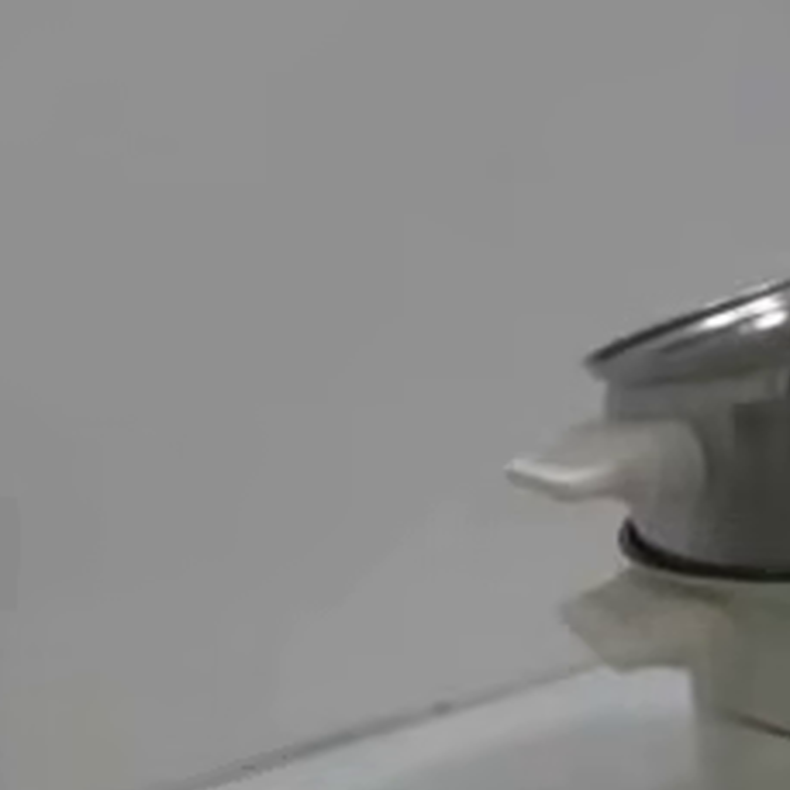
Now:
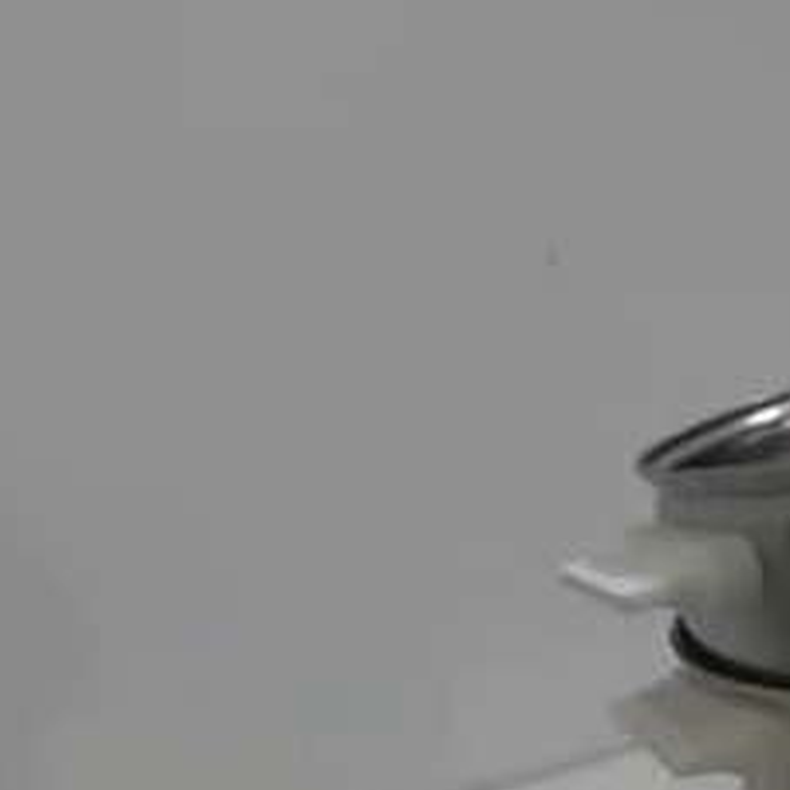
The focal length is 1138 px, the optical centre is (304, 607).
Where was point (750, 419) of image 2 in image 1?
[704, 323]
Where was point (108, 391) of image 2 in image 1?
[57, 304]
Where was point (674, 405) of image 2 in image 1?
[633, 321]
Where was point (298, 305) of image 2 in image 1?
[251, 216]
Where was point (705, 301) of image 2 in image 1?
[665, 215]
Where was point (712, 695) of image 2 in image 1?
[656, 590]
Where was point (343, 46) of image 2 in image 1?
out of view
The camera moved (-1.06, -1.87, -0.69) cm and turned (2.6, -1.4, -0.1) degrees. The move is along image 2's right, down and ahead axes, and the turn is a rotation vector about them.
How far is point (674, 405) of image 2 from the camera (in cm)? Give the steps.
In image 1: (633, 321)
Lens distortion: small
With the camera's turn undone = (633, 321) rotated by (-2.6, 1.4, 0.1) degrees = (660, 374)
Shift in y = 374 - 405 = -31 px
Pixels from centre = 374 - 607 = -233 px
Depth = (focal length · move down - pixels from centre · move ahead) / shift = (1138 · (-1.87) - (-233) · (-0.69)) / (-31) = (-2128.06 - 160.77) / (-31) = -2288.83 / (-31) = 73.8 cm
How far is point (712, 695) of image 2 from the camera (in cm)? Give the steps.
In image 1: (656, 590)
Lens distortion: small
With the camera's turn undone = (656, 590) rotated by (-2.6, 1.4, 0.1) degrees = (687, 642)
Shift in y = 642 - 695 = -53 px
Pixels from centre = 642 - 607 = 35 px
Depth = (focal length · move down - pixels from centre · move ahead) / shift = (1138 · (-1.87) - 35 · (-0.69)) / (-53) = (-2128.06 - (-24.15)) / (-53) = -2103.91 / (-53) = 39.7 cm
